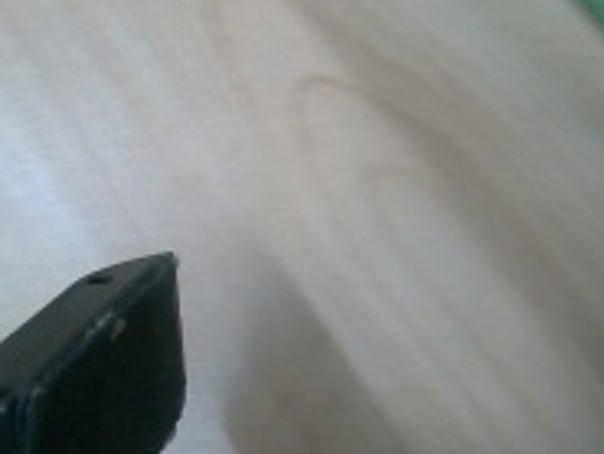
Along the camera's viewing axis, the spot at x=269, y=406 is 0.116 metres out.
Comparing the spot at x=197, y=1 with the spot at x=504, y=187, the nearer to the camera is the spot at x=504, y=187.
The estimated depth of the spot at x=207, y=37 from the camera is 0.138 metres.
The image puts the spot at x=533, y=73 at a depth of 0.122 metres.
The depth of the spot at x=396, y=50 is 0.129 metres.
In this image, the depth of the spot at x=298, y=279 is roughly 0.121 metres.
